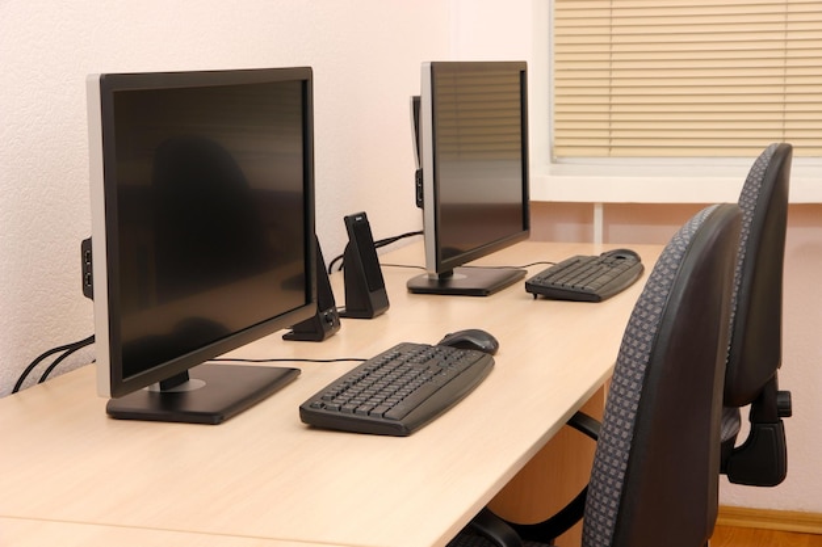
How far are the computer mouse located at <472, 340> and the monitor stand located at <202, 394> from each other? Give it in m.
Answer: around 0.43 metres
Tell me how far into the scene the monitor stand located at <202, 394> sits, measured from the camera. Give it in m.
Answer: around 2.40 metres
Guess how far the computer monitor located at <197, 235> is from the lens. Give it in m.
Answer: around 2.33 metres
